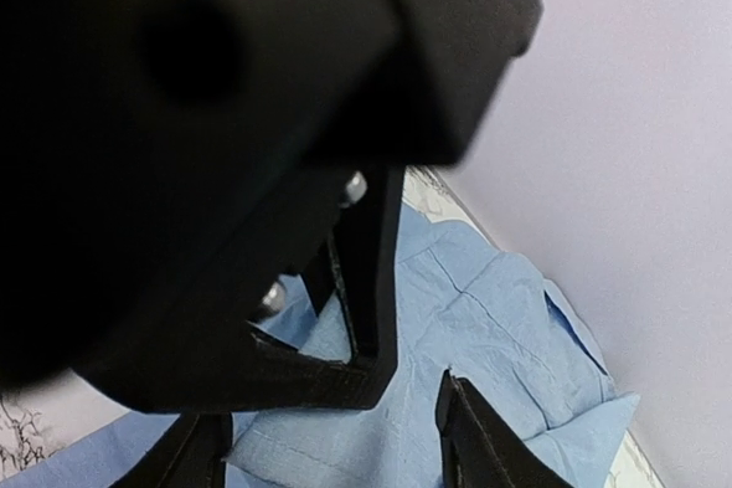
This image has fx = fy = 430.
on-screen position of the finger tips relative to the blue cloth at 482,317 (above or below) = below
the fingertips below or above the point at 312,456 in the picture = above
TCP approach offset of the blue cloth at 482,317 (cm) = 22
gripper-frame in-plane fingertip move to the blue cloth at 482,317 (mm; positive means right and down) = (+149, +185)
